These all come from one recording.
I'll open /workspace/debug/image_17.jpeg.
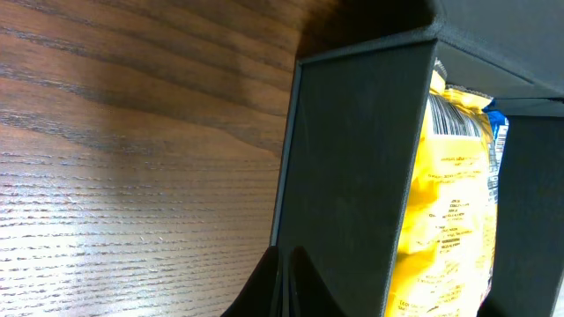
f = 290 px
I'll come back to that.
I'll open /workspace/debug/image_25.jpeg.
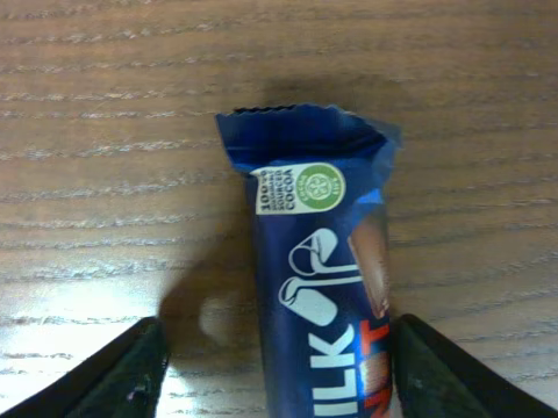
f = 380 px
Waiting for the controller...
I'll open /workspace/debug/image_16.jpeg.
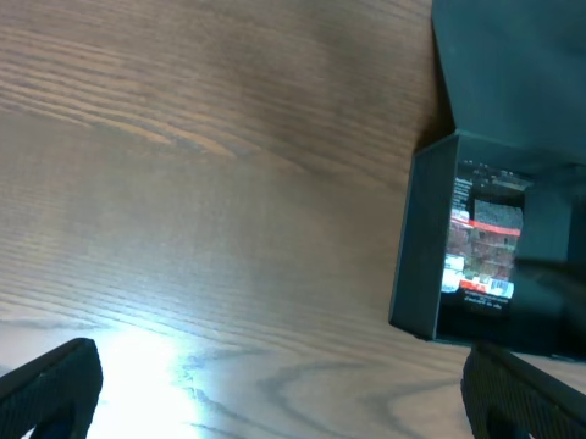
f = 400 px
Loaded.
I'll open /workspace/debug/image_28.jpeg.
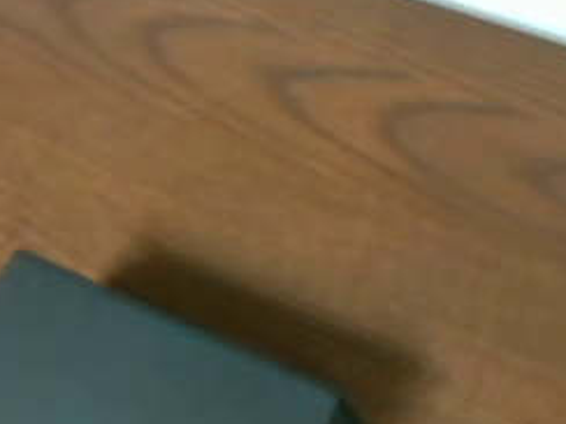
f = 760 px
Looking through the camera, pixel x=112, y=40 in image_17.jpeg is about 11 centimeters away.
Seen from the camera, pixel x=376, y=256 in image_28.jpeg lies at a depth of 48 centimeters.
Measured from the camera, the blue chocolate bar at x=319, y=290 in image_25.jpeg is 8 centimeters away.
